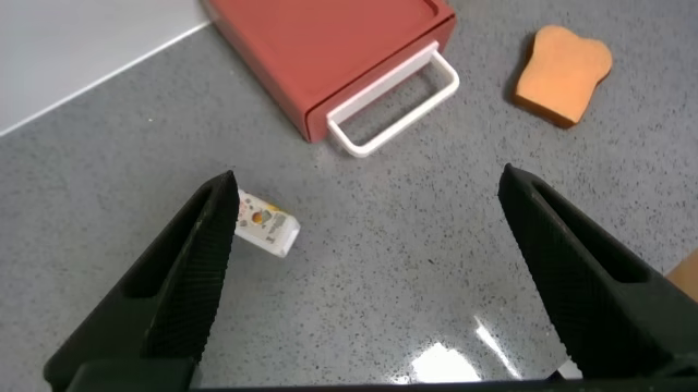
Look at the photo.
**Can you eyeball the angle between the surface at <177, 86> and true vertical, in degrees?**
90°

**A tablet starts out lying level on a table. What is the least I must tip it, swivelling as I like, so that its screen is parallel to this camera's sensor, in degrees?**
15°

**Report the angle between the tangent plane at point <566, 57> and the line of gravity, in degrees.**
88°

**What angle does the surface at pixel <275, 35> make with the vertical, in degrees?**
89°

